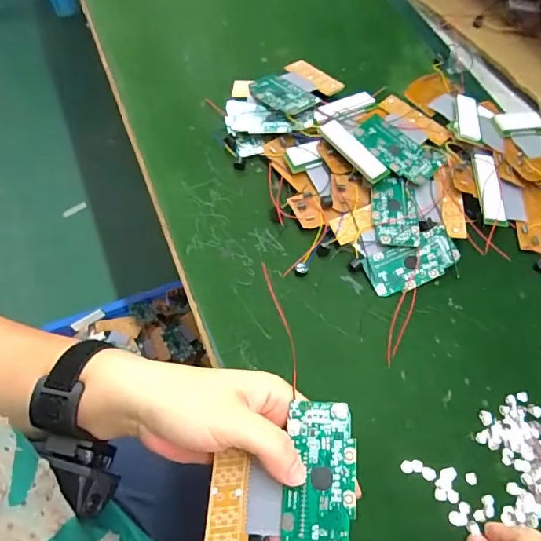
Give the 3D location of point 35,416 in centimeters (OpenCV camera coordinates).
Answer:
(-15.3, 9.6, 29.8)

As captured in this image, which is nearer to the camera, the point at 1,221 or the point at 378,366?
the point at 378,366

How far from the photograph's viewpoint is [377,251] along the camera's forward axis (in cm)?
39.7

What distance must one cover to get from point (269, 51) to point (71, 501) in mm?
499

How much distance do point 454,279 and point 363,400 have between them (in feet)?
0.458

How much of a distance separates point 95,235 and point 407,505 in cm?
134.9

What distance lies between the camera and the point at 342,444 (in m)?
0.268

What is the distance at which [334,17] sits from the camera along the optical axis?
600mm

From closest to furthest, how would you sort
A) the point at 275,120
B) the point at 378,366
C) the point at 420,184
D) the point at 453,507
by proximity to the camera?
the point at 453,507, the point at 378,366, the point at 420,184, the point at 275,120

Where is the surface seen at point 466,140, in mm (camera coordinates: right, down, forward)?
(192, -127, 429)

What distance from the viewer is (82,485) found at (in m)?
0.279

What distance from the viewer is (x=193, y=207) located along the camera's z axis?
43.0 cm

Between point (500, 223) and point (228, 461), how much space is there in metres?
0.312

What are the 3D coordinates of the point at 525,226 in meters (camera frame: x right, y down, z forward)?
(0.242, -0.042, 0.411)

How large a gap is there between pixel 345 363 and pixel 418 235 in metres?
0.135

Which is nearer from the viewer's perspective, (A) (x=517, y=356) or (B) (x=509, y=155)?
(A) (x=517, y=356)

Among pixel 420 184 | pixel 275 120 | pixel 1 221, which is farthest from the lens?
pixel 1 221

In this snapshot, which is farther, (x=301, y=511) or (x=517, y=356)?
(x=517, y=356)

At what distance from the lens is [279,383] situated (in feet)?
0.949

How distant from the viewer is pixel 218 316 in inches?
14.97

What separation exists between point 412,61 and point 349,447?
460 millimetres

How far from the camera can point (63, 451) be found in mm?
295

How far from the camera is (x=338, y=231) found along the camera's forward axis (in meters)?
0.403
